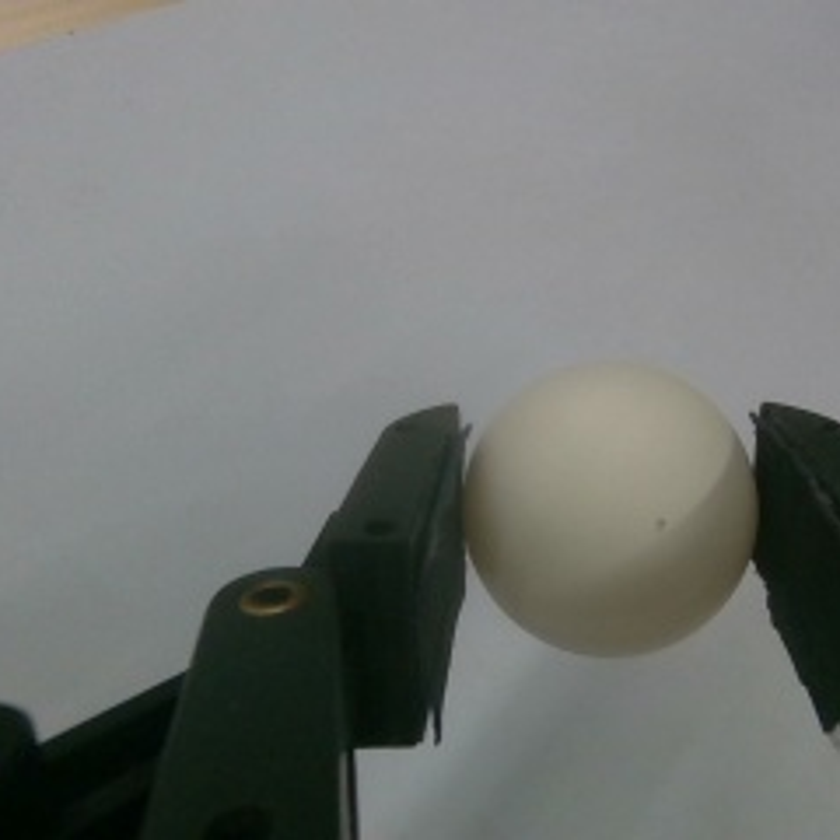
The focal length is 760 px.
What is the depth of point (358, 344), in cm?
23.1
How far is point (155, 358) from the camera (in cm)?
21.4
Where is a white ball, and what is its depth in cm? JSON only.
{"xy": [610, 491], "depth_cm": 8.4}
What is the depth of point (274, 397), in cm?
21.4
